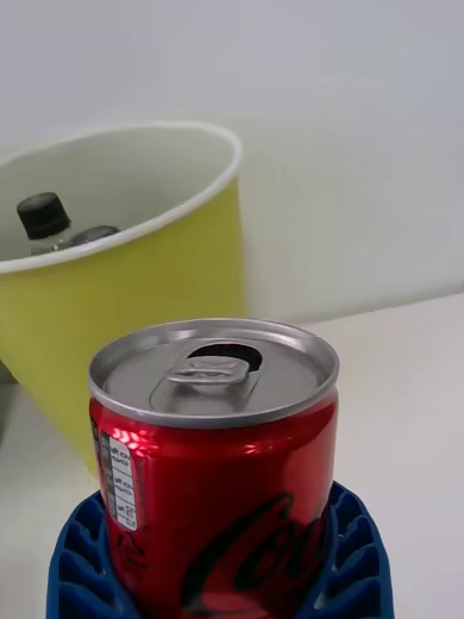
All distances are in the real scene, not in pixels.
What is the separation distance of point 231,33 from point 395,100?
0.140 metres

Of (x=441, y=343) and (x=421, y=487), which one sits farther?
(x=441, y=343)

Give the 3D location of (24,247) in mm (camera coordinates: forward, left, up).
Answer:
(358, 160, 48)

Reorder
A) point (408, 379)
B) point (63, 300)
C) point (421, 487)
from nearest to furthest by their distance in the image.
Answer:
point (63, 300) → point (421, 487) → point (408, 379)

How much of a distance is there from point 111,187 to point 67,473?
0.794ft

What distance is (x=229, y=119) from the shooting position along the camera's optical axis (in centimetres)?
36.5

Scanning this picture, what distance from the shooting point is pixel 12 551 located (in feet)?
1.105

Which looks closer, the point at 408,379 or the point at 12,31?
the point at 12,31

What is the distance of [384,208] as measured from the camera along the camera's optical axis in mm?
437

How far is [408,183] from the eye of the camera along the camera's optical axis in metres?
0.426

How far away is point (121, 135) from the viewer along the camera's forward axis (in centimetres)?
34.9

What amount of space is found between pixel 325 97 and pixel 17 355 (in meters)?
0.290

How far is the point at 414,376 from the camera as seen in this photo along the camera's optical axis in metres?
0.421

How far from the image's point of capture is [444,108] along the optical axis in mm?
389

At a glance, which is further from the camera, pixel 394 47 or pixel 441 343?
pixel 441 343

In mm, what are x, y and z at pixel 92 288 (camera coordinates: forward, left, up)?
(221, 67, 10)

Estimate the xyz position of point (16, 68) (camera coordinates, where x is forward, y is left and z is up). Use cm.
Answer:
(31.8, 14.6, 16.2)

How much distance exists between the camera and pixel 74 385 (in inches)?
10.67

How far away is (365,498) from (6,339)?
0.874 feet

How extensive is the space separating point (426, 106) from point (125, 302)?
30.4 centimetres

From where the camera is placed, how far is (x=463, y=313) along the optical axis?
0.479 meters

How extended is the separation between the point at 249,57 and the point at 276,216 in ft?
0.424

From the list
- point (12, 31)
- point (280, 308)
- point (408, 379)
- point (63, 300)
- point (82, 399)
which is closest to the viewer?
point (63, 300)
